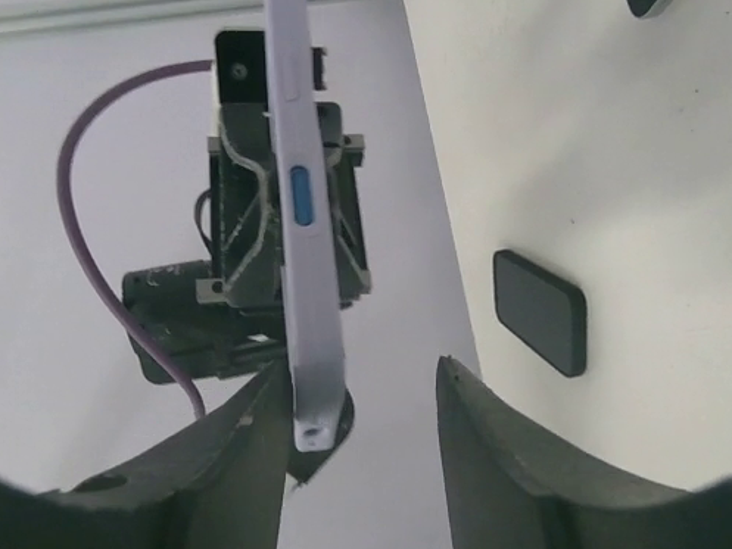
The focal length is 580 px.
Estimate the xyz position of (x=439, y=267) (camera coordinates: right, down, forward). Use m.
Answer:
(0.100, -0.009, 0.781)

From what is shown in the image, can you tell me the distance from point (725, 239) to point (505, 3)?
0.279 m

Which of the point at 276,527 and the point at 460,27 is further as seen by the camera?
the point at 460,27

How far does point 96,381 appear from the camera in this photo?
709 mm

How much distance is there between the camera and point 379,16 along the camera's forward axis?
2.633 ft

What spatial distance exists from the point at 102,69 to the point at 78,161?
0.400 ft

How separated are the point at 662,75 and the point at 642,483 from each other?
11.60 inches

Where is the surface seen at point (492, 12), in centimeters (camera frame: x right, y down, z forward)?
(10.7, -22.1, 49.3)

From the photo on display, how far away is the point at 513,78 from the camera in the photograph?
1.562ft

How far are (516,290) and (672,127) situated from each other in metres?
0.235

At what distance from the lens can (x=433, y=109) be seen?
69.6 centimetres

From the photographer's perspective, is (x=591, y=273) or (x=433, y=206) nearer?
(x=591, y=273)

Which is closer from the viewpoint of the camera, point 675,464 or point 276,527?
point 276,527

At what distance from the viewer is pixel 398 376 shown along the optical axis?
761 millimetres

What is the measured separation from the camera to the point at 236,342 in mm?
346

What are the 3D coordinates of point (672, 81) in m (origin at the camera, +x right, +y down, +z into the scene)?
(0.158, -0.099, 0.298)

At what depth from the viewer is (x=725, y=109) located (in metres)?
0.268

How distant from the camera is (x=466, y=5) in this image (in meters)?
0.546

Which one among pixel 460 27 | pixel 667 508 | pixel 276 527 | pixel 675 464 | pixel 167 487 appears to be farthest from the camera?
pixel 460 27

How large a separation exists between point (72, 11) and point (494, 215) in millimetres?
580

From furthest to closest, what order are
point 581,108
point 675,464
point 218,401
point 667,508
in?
point 218,401 → point 581,108 → point 675,464 → point 667,508

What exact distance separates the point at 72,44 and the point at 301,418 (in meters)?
0.776

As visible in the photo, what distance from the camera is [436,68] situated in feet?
2.159
